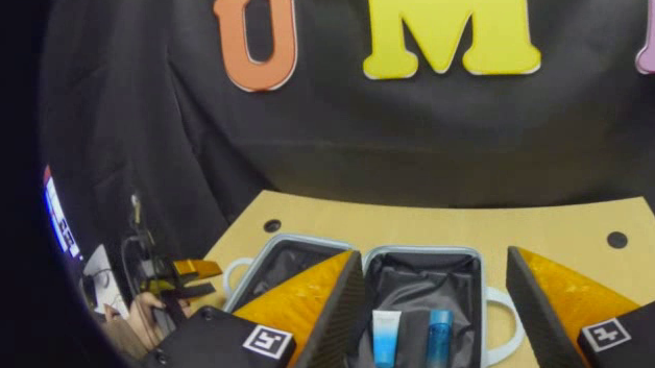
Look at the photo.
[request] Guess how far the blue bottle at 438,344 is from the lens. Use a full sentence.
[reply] The blue bottle at 438,344 appears at a camera distance of 468mm.
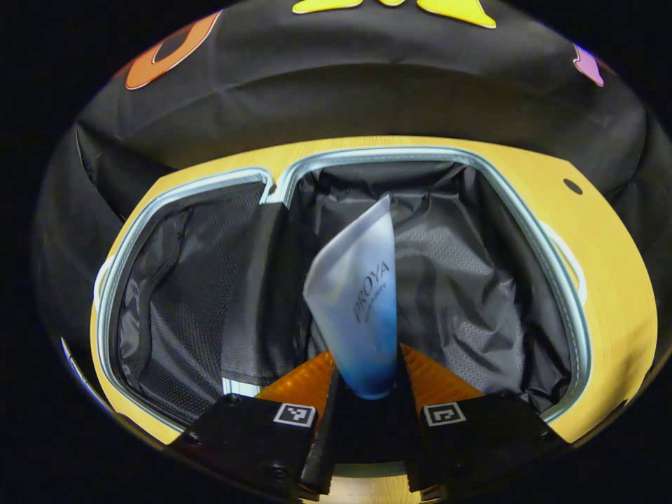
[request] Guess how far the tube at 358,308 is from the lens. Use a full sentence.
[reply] The tube at 358,308 appears at a camera distance of 78mm.
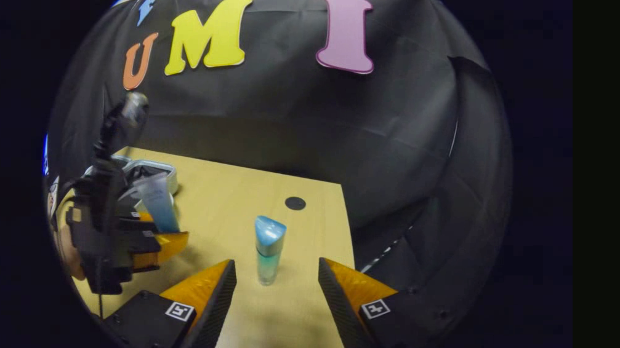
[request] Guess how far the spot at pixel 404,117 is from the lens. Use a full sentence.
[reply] The spot at pixel 404,117 appears at a camera distance of 619mm.
